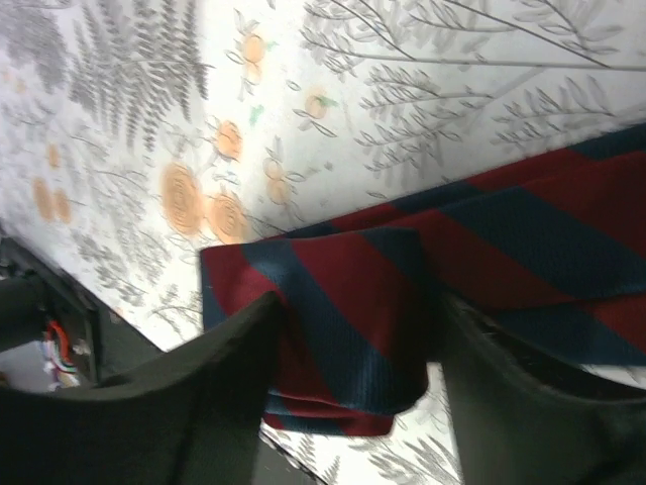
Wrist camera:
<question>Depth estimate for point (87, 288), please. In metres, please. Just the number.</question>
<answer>0.37</answer>
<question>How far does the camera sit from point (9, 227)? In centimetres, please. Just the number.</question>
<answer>47</answer>
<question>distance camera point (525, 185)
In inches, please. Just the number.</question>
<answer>5</answer>
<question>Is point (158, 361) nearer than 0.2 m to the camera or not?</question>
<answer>yep</answer>
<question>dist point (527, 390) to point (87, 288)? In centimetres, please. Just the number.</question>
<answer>38</answer>
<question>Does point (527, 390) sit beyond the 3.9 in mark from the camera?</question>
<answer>nope</answer>
